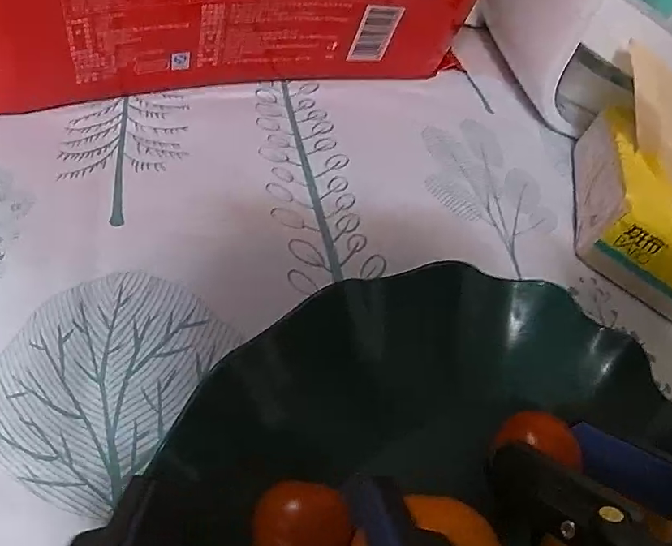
Which has the lower depth value, point (213, 67) or point (332, 394)?
point (332, 394)
What's the spatial distance between point (620, 213) and point (371, 531) in centimetres? Just the number.
19.5
How far away from the viewer does point (371, 531) sit in centimetres? Just the number.
9.9
Please compute the straight-line distance between point (645, 316) and point (370, 491). Use centimetres. Just the number.
21.4
what is distance of point (620, 213) to the camera
Use centimetres. Just the number.
21.4
How far apart, point to point, are point (496, 192) and point (332, 394) in centimetres? Just the number.
15.5
